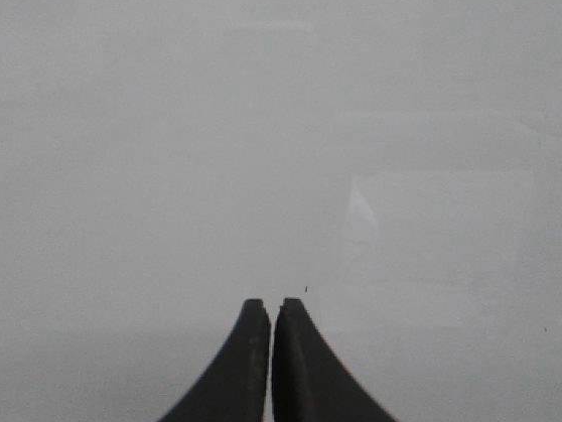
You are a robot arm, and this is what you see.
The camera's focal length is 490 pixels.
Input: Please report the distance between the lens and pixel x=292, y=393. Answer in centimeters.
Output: 7.8 cm
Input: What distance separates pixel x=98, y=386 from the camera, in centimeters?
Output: 23.1 cm
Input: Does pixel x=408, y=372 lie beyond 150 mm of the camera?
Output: yes
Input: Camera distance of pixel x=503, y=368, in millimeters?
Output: 236 mm
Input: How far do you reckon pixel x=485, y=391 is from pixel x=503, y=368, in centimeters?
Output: 1.3 cm
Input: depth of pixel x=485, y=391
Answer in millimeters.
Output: 236 mm
